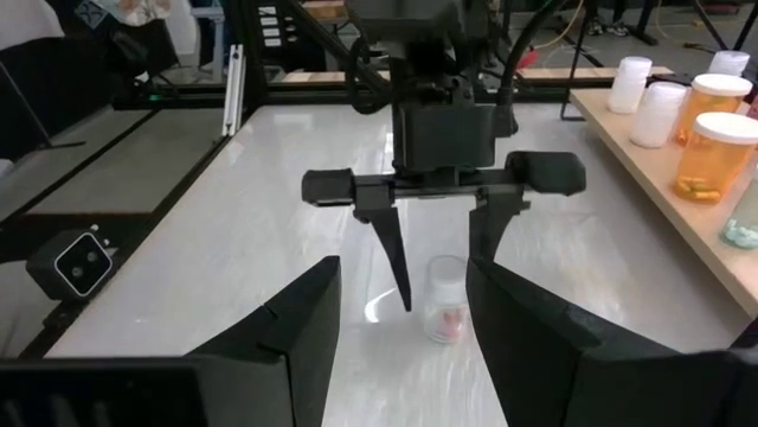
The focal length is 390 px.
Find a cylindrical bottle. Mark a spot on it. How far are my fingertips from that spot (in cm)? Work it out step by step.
Where the fingertips would meet: at (414, 276), depth: about 10.9 cm
Cylindrical bottle: at (656, 116), depth: about 39.2 cm
Ahead = object depth - fingertip depth = 39.2 - 10.9 = 28.3 cm
Right of the fingertips: about 27.7 cm
Down from the fingertips: about -11.5 cm
Distance = sqrt(ahead^2 + right^2 + down^2) = sqrt(28.3^2 + 27.7^2 + (-11.5)^2) = 41.2 cm
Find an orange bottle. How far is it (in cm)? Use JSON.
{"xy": [719, 90], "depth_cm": 36.0}
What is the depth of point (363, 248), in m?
0.372
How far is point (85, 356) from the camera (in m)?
0.292
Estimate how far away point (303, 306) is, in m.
0.075
